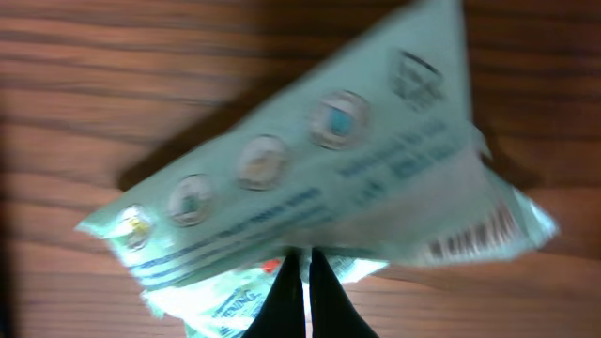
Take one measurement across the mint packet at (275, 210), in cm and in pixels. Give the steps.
True span ~ 12.3 cm
Opposite edges: (131, 272), (474, 126)
Span in pixels = sqrt((474 - 131)**2 + (272 - 126)**2) = 373 px
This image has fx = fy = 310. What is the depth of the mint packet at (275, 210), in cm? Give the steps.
Distance from the camera = focal length * true span / span in pixels = 310 * 12.3 / 373 = 10.2 cm
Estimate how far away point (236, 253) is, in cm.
10.2
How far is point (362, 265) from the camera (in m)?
0.106
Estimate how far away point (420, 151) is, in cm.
9.5
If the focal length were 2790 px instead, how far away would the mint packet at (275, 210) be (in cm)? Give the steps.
Distance from the camera = focal length * true span / span in pixels = 2790 * 12.3 / 373 = 92.0 cm
